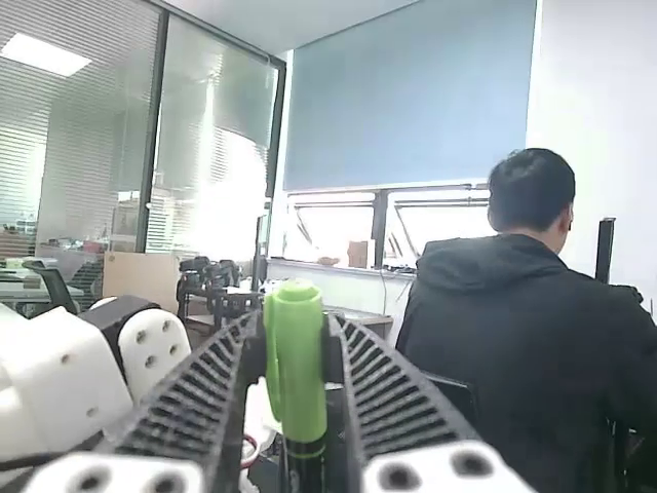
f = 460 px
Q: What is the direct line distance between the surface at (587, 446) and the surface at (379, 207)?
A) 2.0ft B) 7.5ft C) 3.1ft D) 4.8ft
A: B
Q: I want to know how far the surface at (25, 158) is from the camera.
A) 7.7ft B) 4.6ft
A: A
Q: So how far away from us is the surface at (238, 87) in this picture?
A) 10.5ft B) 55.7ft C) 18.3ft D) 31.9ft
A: A
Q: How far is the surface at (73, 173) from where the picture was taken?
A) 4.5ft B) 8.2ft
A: B
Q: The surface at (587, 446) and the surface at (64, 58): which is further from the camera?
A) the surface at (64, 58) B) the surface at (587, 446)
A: A
